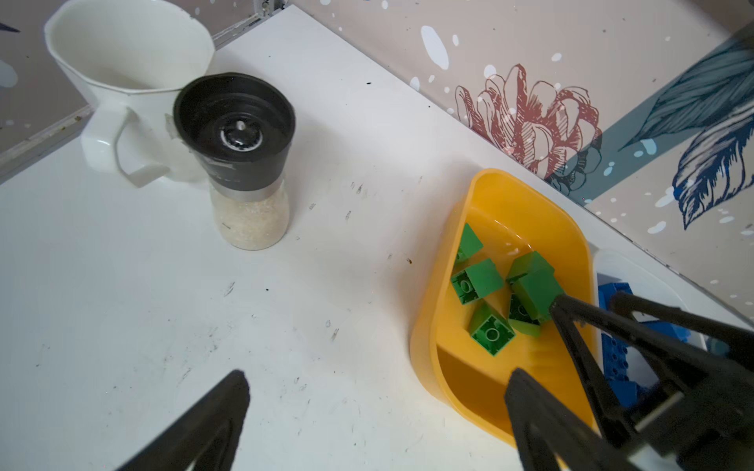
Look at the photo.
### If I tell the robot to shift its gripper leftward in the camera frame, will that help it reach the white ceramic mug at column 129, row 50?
yes

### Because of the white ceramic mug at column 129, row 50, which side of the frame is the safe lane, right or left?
right

